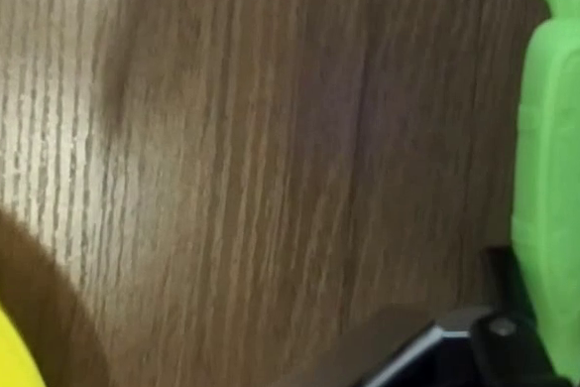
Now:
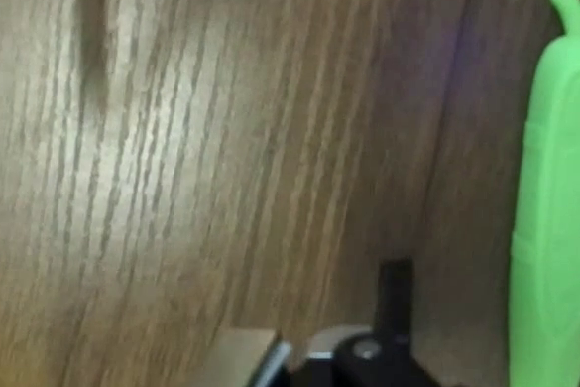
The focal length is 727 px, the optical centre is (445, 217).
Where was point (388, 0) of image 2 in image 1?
out of view
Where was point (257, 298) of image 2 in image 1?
[237, 102]
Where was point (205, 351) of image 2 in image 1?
[195, 158]
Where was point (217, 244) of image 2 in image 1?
[197, 54]
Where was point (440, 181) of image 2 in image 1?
out of view
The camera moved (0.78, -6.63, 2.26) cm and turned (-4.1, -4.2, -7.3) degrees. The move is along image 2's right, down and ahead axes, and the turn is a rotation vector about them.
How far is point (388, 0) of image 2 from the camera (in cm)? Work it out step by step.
In image 1: out of view, so can't triangulate
Depth by eye ≈ 14.6 cm
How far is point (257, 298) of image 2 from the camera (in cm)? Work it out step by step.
In image 1: (237, 102)
Lens distortion: small
Without the rotation = (237, 102) rotated by (4.1, 4.2, 7.3) degrees = (310, 28)
Shift in y = 28 - 298 = -270 px
Pixels from centre = 28 - 217 = -189 px
Depth = (focal length · move down - pixels from centre · move ahead) / shift = (727 · (-6.63) - (-189) · 2.26) / (-270) = (-4820.01 - (-427.14)) / (-270) = -4392.87 / (-270) = 16.3 cm
